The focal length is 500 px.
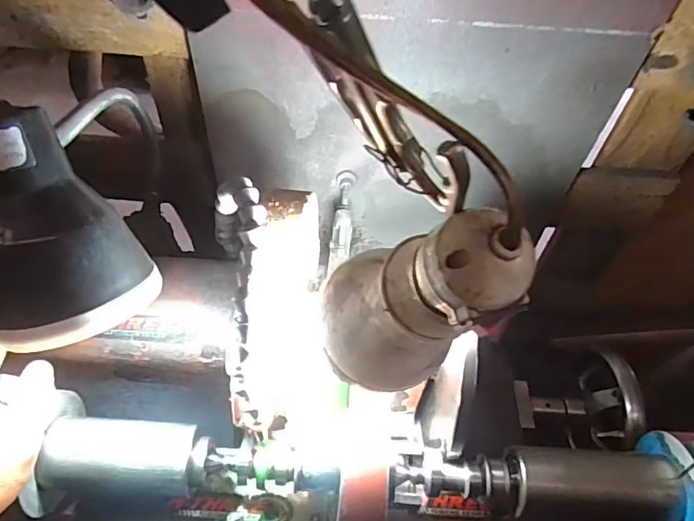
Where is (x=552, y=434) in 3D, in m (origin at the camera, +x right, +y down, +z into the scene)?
(0.237, 0.201, 0.581)

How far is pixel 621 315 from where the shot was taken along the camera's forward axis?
4.510 feet

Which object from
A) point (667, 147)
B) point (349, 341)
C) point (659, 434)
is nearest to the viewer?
point (349, 341)

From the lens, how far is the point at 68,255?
0.805ft

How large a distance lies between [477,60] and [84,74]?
454 mm

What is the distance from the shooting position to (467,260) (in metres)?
0.152

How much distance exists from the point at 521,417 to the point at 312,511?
23.6cm

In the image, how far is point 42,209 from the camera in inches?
9.51

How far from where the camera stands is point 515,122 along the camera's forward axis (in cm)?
55.4

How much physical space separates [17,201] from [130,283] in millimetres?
63

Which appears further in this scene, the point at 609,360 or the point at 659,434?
the point at 609,360

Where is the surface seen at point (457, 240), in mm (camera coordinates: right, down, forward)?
(34, -6, 155)

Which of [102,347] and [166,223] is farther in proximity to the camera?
[166,223]

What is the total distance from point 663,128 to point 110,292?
615mm

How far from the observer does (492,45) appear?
19.32 inches

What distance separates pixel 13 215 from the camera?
0.786ft

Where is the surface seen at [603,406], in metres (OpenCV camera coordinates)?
(0.246, 0.140, 0.482)

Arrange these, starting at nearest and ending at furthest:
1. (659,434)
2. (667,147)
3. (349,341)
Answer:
(349,341) < (659,434) < (667,147)

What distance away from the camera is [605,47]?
0.484 meters

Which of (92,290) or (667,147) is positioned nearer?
(92,290)

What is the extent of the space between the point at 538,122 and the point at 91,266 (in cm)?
47.6

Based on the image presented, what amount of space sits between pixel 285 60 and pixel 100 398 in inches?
14.62

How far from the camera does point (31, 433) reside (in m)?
0.322
